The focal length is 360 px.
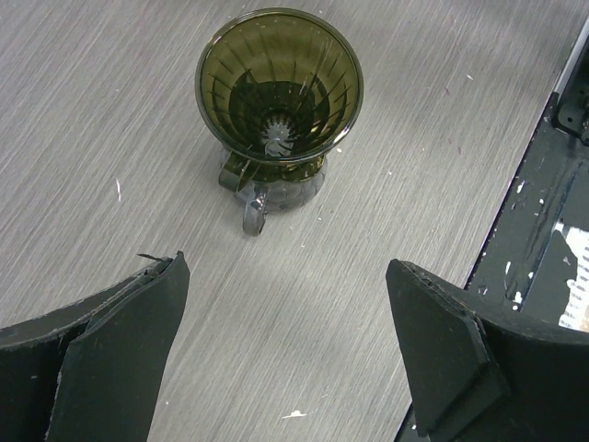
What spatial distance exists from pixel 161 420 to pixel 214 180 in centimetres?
24.4

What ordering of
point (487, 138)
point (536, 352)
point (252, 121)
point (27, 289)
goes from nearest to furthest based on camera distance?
point (536, 352), point (252, 121), point (27, 289), point (487, 138)

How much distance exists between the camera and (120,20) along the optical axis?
0.407 metres

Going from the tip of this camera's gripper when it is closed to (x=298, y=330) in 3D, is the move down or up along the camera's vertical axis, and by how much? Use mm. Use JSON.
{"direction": "down", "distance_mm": 91}

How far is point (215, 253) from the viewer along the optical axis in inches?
14.72

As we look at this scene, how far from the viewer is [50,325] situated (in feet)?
0.257

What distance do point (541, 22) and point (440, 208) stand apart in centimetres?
28.0

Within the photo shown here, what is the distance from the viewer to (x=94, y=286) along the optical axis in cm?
36.0

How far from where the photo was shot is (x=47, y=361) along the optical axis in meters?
0.064

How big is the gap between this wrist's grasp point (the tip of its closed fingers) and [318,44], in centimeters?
16.8

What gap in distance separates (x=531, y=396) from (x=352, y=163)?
0.349 meters

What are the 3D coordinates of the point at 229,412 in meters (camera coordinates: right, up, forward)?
(-0.064, -0.186, 0.351)

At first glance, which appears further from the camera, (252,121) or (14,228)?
(14,228)

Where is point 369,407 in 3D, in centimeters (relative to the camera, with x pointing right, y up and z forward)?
(7.5, -18.5, 36.1)

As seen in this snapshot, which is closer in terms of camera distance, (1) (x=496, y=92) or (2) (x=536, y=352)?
(2) (x=536, y=352)

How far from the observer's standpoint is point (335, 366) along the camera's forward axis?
36.5cm

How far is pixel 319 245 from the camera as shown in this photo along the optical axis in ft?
1.255

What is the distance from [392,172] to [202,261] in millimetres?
226

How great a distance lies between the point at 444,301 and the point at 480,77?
42.4cm

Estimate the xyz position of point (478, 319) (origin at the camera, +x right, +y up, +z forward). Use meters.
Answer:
(0.043, -0.022, 0.084)

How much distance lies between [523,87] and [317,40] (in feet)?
1.060

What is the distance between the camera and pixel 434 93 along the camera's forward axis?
42.0cm

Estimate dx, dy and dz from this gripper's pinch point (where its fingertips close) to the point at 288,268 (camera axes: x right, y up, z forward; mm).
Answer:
(-4, -29, 227)

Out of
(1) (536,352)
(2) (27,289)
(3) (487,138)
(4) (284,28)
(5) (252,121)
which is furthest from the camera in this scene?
(3) (487,138)

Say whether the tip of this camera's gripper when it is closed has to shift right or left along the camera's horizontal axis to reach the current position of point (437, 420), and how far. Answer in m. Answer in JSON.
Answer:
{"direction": "right", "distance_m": 0.044}

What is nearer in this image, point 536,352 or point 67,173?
point 536,352

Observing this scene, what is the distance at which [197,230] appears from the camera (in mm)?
376
